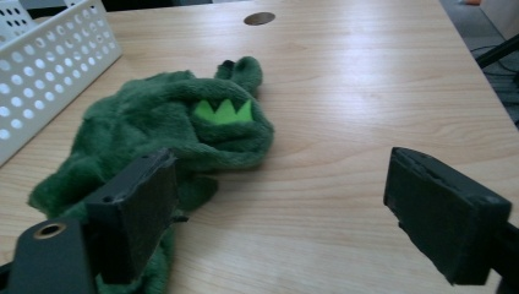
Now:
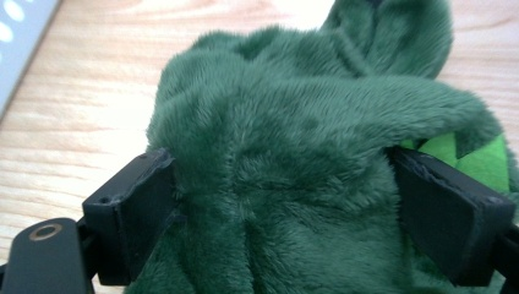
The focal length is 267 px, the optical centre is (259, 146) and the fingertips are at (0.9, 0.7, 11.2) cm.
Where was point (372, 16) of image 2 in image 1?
[229, 75]
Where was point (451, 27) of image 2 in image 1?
[257, 70]
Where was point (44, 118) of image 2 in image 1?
[63, 127]
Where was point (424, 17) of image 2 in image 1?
[244, 71]
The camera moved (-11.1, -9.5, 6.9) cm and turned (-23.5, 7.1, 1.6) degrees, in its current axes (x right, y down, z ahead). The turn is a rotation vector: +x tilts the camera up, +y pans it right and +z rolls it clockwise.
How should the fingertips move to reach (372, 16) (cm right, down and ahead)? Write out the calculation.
In image 1: (229, 75)
Lens distortion: small
Without the rotation = (229, 75) rotated by (23.5, -7.1, -1.6) degrees = (179, -68)
Disparity in x = 179 - 372 = -193 px
Pixels from centre = 179 - 259 = -80 px
Depth = (focal length · move right - pixels from centre · move ahead) / disparity = (267 · (-11.1) - (-80) · 6.9) / (-193) = (-2963.7 - (-552)) / (-193) = -2411.7 / (-193) = 12.5 cm
Right of the camera ≈ 5.4 cm
Down from the camera ≈ -6.2 cm
Offset = (right, down, depth) - fingertips = (5.4, -6.2, 12.5) - (0.9, 0.7, 11.2) = (4.5, -6.9, 1.3) cm
Between the fingers? no
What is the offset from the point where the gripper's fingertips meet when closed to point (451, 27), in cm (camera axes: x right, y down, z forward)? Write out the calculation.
In image 1: (257, 70)
Lens distortion: small
Without the rotation = (257, 70) rotated by (23.5, -7.1, -1.6) degrees = (214, -74)
Disparity in x = 214 - 451 = -237 px
Pixels from centre = 214 - 259 = -45 px
Depth = (focal length · move right - pixels from centre · move ahead) / disparity = (267 · (-11.1) - (-45) · 6.9) / (-237) = (-2963.7 - (-310.5)) / (-237) = -2653.2 / (-237) = 11.2 cm
Right of the camera = (x - centre x) · depth / focal length = (451 - 259) · 11.2 / 267 = 8.1 cm
Down from the camera = (y - centre y) · depth / focal length = (27 - 146) · 11.2 / 267 = -5.0 cm
Offset = (right, down, depth) - fingertips = (8.1, -5.0, 11.2) - (0.9, 0.7, 11.2) = (7.2, -5.7, 0.0) cm
Between the fingers? no
